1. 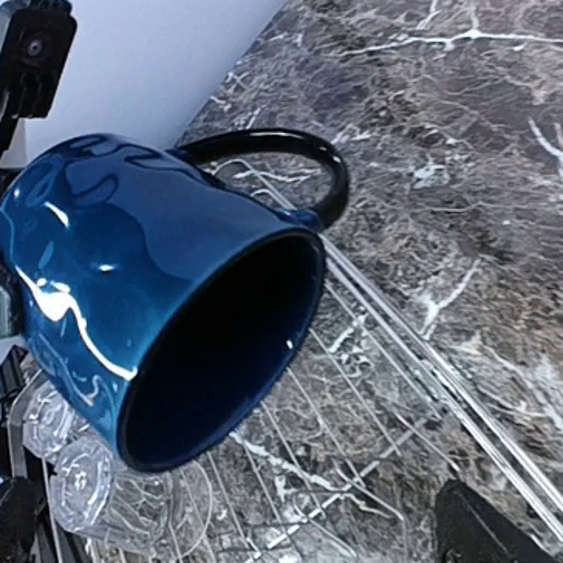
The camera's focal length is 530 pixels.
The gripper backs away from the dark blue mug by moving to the right.
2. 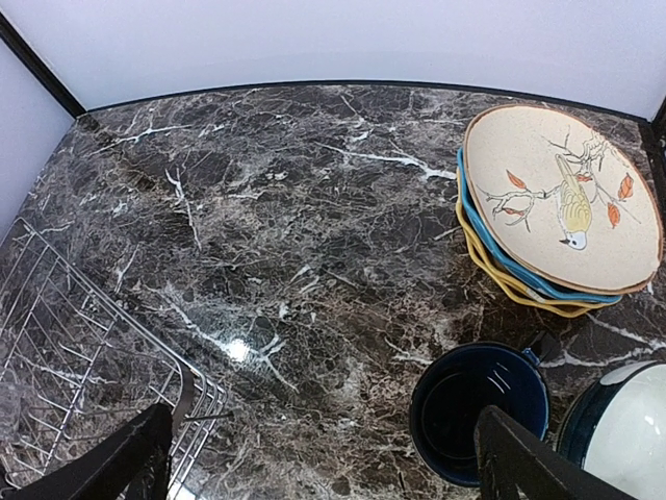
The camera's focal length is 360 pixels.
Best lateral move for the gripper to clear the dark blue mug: left.
